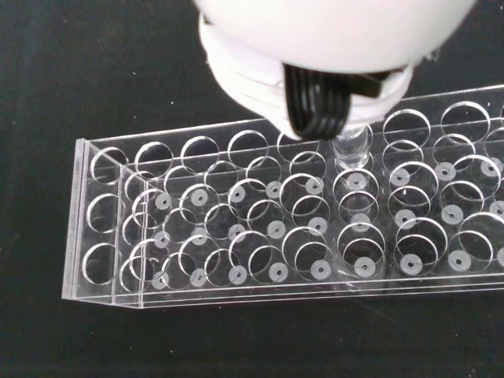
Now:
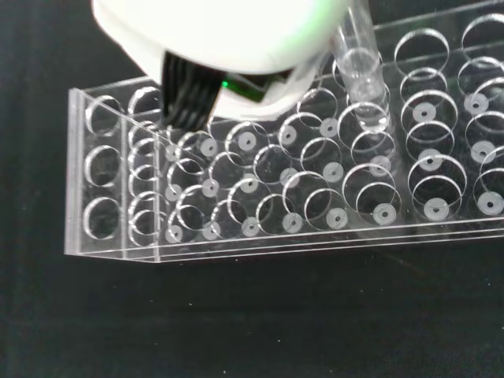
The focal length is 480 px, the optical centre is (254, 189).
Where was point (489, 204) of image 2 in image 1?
[458, 261]
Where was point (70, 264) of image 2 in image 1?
[49, 310]
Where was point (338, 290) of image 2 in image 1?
[320, 339]
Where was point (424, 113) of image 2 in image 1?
[399, 178]
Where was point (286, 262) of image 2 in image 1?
[271, 311]
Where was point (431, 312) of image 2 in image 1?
[407, 361]
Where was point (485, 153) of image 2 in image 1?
[454, 216]
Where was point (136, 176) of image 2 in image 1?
[128, 223]
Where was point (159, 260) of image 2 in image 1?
[143, 306]
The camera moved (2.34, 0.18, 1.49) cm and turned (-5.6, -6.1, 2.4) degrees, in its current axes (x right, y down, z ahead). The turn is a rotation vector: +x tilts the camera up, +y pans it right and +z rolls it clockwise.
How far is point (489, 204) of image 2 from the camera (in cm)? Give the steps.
Same point in image 1: (458, 261)
Lens distortion: small
With the camera's turn undone = (458, 261) rotated by (5.6, 6.1, -2.4) degrees = (521, 206)
Shift in x = 521 - 489 = 32 px
Pixels from centre = 521 - 254 = 267 px
Depth = (focal length * move right - pixels from centre * move ahead) / shift = (480 * 2.34 - 267 * 1.49) / 32 = (1123.2 - 397.83) / 32 = 725.37 / 32 = 22.7 cm
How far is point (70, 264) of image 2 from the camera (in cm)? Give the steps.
Same point in image 1: (49, 310)
Lens distortion: small
With the camera's turn undone = (49, 310) rotated by (5.6, 6.1, -2.4) degrees = (114, 264)
Shift in x = 114 - 70 = 44 px
Pixels from centre = 114 - 254 = -140 px
Depth = (focal length * move right - pixels from centre * move ahead) / shift = (480 * 2.34 - (-140) * 1.49) / 44 = (1123.2 - (-208.6)) / 44 = 1331.8 / 44 = 30.3 cm
